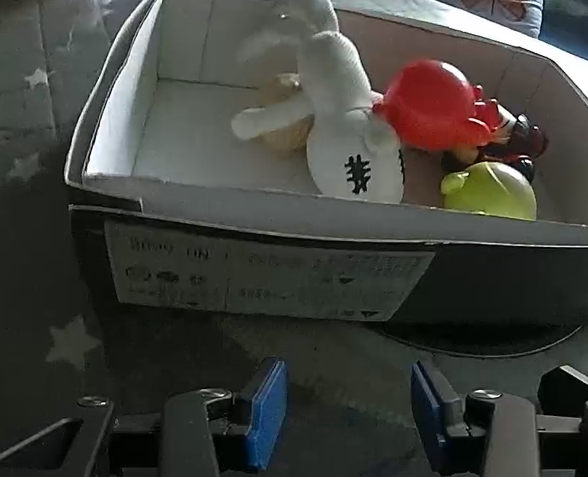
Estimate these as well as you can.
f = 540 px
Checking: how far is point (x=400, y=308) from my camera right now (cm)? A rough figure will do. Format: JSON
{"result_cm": 23}
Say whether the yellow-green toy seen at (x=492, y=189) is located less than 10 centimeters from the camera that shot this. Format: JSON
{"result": false}
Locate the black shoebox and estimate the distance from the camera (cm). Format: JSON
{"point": [273, 263], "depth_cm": 20}
